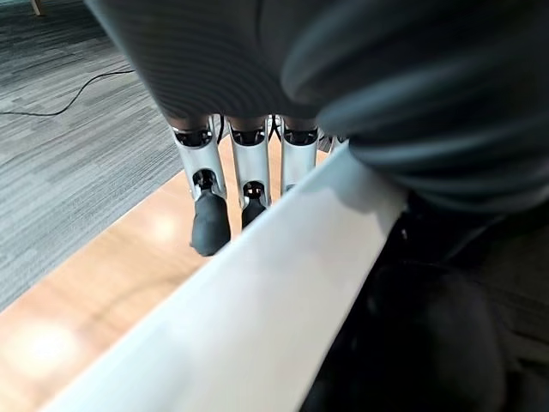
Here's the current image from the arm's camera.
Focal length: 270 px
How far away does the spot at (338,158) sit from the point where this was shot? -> Around 78 mm.
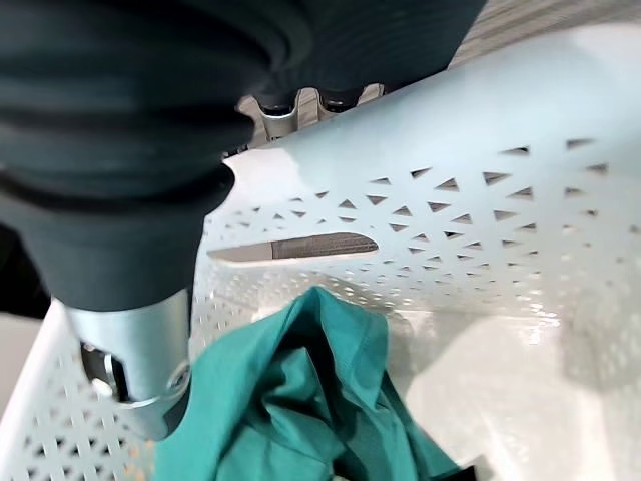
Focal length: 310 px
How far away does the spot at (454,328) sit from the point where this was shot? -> Around 233 mm.
